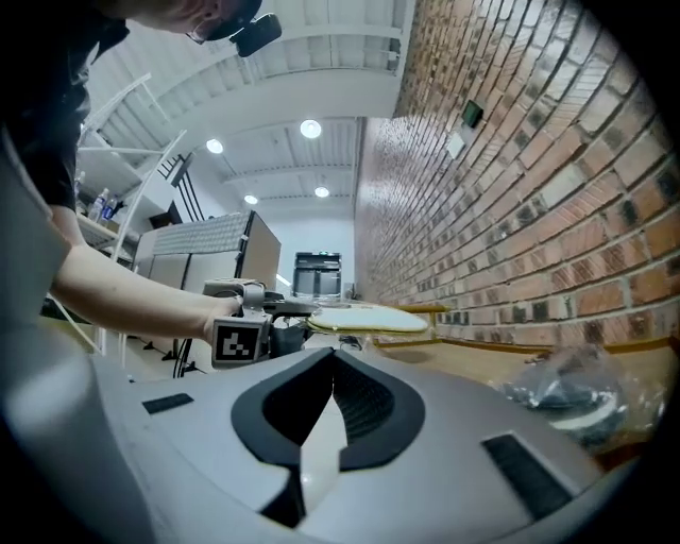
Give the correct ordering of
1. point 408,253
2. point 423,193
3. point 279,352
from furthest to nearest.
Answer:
1. point 408,253
2. point 423,193
3. point 279,352

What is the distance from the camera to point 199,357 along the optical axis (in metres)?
1.24

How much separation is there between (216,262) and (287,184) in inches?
225.72

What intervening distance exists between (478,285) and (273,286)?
87.39 inches

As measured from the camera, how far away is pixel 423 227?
0.85 m

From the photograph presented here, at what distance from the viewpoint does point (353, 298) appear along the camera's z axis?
366.0 centimetres

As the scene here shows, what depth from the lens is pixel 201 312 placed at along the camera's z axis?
6.26 inches

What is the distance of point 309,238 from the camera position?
6444 mm

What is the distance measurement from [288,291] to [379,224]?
482.1cm

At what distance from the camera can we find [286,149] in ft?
14.86

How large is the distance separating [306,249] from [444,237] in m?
5.95

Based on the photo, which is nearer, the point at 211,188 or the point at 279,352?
the point at 279,352

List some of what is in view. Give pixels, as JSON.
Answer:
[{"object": "dark slipper", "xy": [563, 391]}, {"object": "white slipper", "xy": [366, 316]}]

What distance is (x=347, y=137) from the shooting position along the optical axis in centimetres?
412.6

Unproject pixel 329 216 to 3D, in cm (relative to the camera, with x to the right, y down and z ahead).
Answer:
(-15.2, -231.0, 664.1)

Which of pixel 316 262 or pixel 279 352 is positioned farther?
pixel 316 262

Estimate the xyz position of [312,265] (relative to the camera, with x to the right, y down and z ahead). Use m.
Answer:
(-0.809, -0.207, 6.269)

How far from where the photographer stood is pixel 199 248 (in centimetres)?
160.9
